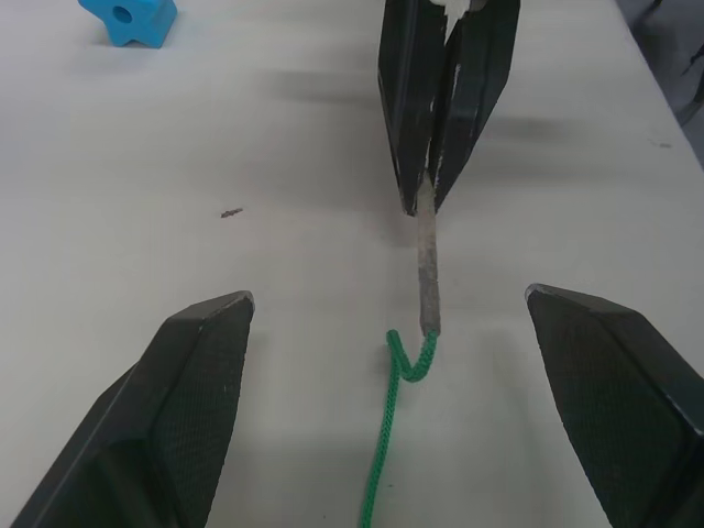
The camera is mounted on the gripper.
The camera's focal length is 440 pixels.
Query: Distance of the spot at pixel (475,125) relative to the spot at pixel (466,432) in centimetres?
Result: About 7.7 centimetres, straight-line.
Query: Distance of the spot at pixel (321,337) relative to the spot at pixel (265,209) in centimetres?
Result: About 5.0 centimetres, straight-line.
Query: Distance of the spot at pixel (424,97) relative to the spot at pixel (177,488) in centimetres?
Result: About 9.8 centimetres, straight-line.
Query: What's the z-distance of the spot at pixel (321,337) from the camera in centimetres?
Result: It's about 12.1 centimetres away.
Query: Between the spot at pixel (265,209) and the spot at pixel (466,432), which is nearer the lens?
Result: Looks like the spot at pixel (466,432).
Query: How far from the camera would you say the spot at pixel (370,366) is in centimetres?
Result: I'd say 11.6 centimetres.
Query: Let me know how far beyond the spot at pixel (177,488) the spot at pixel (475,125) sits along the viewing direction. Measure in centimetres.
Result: The spot at pixel (475,125) is 4.9 centimetres farther back.
